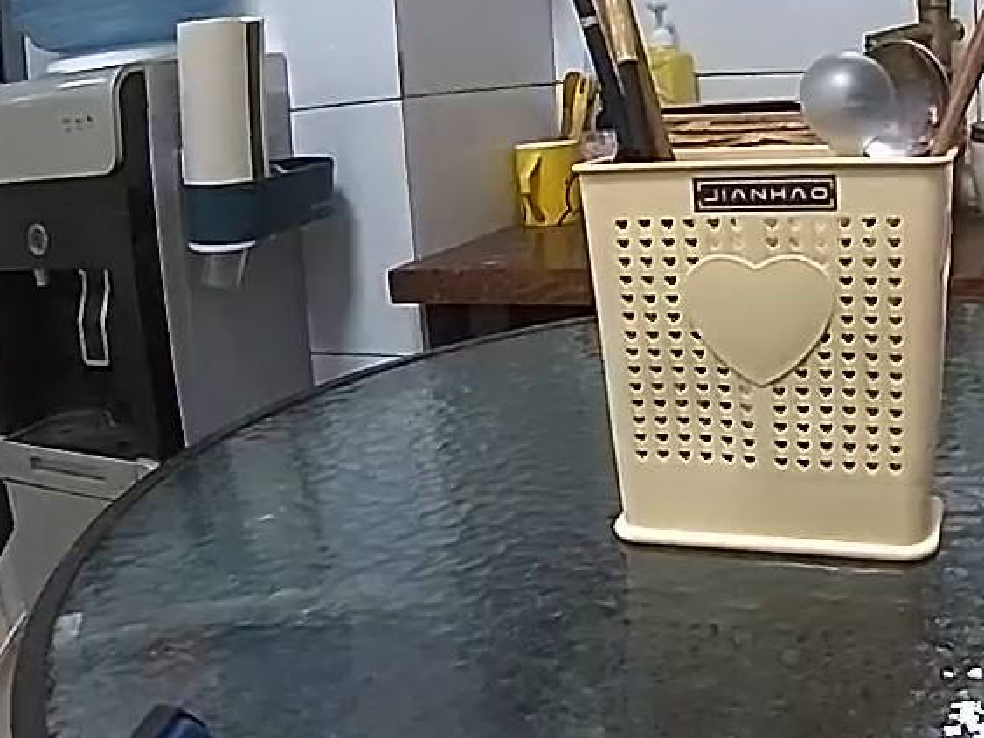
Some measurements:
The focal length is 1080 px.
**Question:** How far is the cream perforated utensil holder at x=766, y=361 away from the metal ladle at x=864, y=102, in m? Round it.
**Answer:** approximately 0.11 metres

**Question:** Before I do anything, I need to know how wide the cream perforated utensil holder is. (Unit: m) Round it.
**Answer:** approximately 0.13 metres

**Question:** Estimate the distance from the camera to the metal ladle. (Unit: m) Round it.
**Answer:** approximately 0.41 metres

